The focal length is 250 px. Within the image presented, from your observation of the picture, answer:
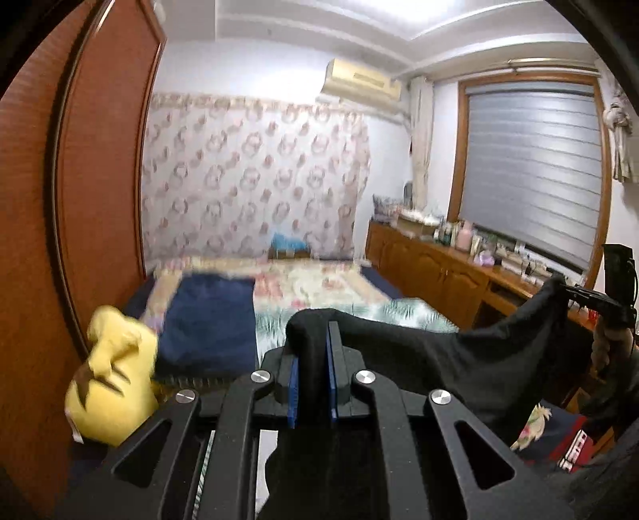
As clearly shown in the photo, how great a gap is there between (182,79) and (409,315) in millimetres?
2412

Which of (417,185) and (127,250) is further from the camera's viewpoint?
(417,185)

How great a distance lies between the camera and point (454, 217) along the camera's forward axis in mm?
1985

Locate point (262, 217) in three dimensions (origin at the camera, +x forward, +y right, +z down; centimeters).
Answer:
(215.3, -46.8, -45.9)

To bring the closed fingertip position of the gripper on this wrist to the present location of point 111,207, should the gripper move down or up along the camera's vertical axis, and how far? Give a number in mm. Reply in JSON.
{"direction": "up", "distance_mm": 284}

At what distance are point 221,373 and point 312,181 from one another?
2.099 m

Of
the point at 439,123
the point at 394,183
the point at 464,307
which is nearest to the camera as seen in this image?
the point at 464,307

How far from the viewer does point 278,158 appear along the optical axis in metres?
2.020

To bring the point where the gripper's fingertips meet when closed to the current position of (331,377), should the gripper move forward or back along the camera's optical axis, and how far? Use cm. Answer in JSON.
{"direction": "back", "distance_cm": 5.1}

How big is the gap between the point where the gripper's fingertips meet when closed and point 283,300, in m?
1.095

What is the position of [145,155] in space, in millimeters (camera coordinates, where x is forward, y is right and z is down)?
(1580, -1431, -962)

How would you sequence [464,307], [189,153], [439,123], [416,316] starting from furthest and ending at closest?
[439,123], [189,153], [464,307], [416,316]

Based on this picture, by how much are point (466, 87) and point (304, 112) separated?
5.347 feet

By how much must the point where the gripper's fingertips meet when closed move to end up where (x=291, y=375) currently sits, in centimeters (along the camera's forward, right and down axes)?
(-4.9, -0.8, 0.3)

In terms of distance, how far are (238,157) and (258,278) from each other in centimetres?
117.3

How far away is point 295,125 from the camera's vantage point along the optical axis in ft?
6.404

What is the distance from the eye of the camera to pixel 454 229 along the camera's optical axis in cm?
185.8

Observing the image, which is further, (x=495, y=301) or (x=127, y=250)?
(x=495, y=301)

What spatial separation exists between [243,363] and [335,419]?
308 mm

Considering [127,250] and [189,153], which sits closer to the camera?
[127,250]

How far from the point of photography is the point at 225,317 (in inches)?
16.48

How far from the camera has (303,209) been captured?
2.256 meters

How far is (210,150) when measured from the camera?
70.34 inches

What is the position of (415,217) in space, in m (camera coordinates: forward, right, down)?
(1.951, 0.854, -0.443)

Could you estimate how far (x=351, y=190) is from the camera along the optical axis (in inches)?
91.01

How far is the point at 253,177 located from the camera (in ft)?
6.583

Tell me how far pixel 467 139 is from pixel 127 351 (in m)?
2.659
